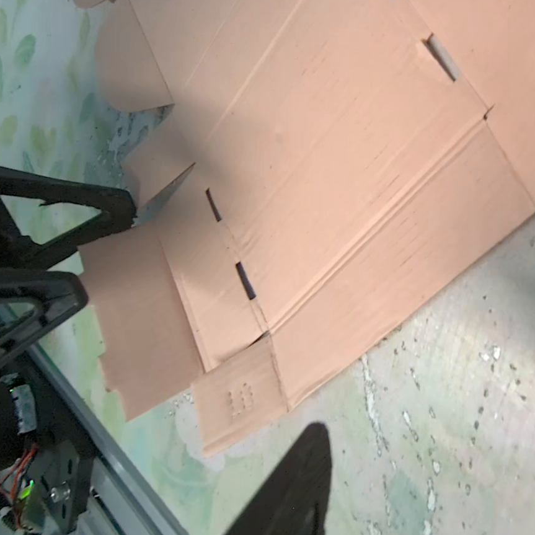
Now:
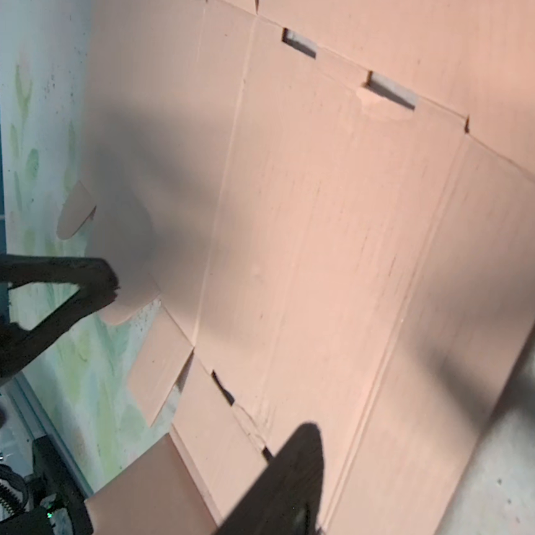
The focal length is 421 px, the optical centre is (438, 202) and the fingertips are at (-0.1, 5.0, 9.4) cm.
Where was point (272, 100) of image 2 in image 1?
[341, 5]
